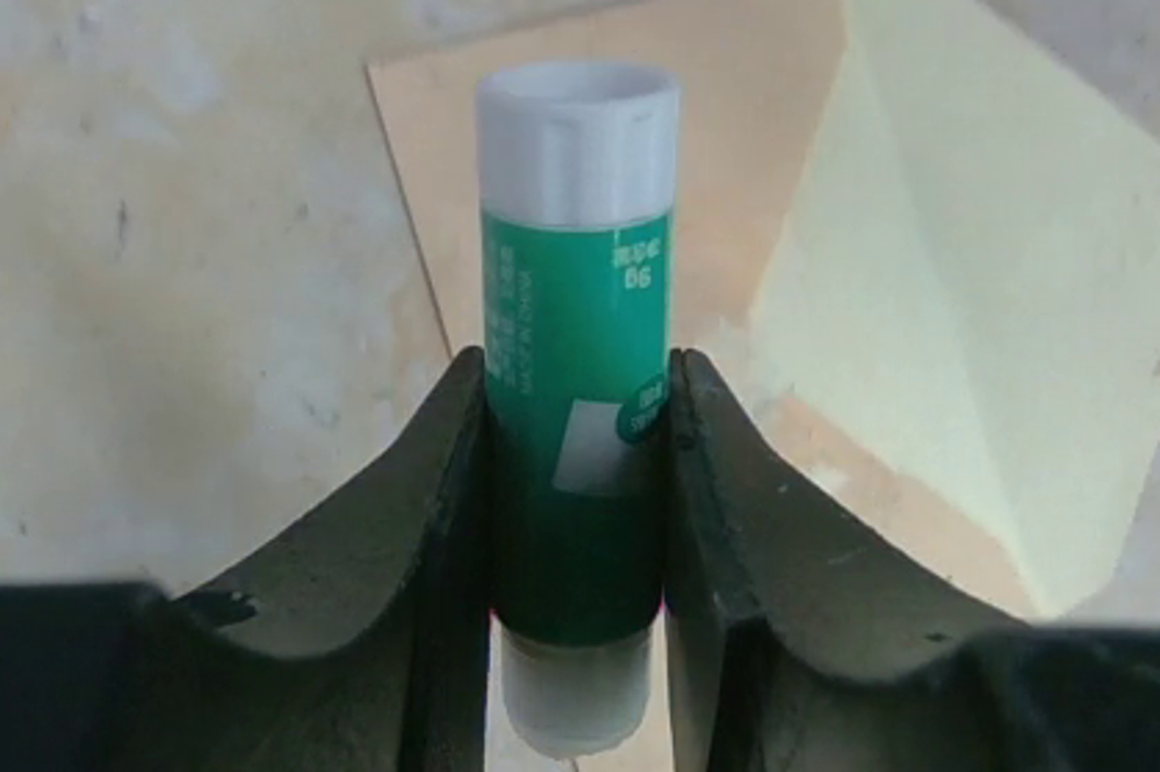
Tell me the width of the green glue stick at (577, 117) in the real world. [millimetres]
17 mm.
